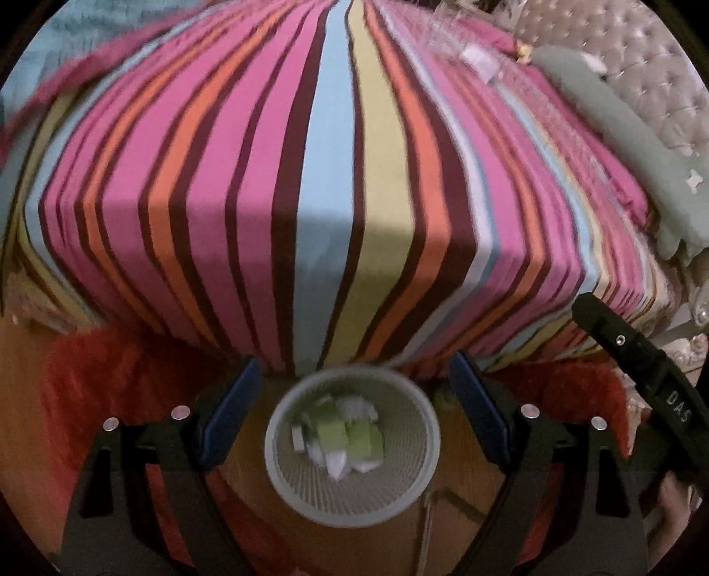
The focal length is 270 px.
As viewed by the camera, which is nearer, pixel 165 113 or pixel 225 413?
pixel 225 413

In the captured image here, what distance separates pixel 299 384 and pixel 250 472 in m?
0.32

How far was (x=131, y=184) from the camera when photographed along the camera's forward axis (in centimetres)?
12.1

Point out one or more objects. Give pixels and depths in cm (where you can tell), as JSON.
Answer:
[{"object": "round pale mesh wastebasket", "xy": [284, 483]}, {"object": "small whitish scrap", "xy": [479, 60]}, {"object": "wooden floor", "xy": [248, 483], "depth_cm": 43.6}, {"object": "tufted headboard", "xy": [643, 67]}]

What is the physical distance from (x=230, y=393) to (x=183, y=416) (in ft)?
0.07

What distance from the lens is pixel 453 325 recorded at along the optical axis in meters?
0.24

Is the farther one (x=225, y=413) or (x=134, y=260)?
(x=134, y=260)

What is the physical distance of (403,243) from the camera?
16.2cm

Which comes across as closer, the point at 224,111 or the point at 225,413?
the point at 225,413

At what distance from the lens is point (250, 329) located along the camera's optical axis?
9.24 inches

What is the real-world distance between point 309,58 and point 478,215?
22.6cm

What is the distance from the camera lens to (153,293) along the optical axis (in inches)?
7.04

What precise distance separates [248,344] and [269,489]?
419 millimetres

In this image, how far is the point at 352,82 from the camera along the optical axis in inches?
7.58

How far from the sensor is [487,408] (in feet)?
0.26

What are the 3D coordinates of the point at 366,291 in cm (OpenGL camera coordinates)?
(0.8, -0.3, -19.0)

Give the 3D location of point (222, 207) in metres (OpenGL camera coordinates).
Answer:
(-0.074, 0.045, -0.135)

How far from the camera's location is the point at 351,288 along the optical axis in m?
0.19
